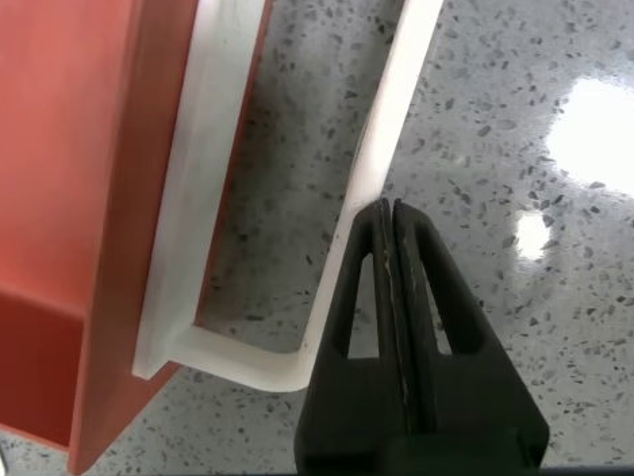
Now determine: point (384,423) or point (83,127), which is farther from the camera?
Options: point (83,127) | point (384,423)

point (83,127)

Am I right that point (450,165) is closer to the camera than point (81,150), or not?
Options: No | Yes

Yes

how far point (384,423) from point (83,127)
Options: 158 mm | 271 mm | 794 mm | 464 mm

158 mm

